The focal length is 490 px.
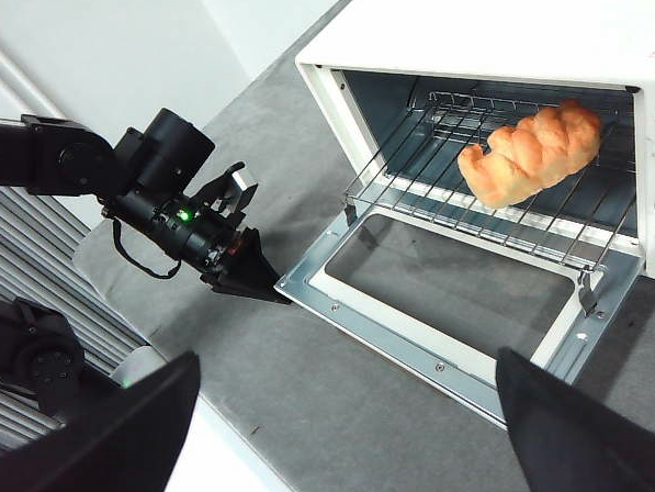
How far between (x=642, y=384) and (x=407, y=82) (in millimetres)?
365

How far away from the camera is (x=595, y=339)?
0.361 metres

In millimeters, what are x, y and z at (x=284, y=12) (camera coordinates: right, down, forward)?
(-104, -569, 1216)

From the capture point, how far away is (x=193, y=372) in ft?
0.395

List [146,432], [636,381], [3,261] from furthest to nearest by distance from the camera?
[3,261] > [636,381] > [146,432]

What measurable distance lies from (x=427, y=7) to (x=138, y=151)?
27.9cm

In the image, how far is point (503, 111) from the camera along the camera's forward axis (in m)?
0.507

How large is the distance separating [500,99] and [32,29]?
1.186 m

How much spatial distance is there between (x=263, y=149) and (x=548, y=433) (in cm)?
72.5

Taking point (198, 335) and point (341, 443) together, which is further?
point (198, 335)

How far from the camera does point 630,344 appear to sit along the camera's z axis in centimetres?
36.8

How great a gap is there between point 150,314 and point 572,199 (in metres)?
0.503

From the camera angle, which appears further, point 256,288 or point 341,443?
point 256,288

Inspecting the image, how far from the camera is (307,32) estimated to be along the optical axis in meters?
1.010

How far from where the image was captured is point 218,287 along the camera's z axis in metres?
0.520

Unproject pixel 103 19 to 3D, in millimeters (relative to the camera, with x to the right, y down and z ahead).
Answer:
(-564, -573, 1277)

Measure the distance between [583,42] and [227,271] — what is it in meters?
0.364

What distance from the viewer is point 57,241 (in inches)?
55.54

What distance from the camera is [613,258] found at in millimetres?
379

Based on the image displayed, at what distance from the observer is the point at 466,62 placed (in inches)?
13.06

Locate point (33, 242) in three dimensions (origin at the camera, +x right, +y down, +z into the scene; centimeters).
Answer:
(-78.9, -1.0, 136.7)

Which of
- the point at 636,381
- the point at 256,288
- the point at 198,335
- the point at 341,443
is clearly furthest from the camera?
the point at 198,335

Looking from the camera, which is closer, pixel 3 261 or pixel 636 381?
pixel 636 381
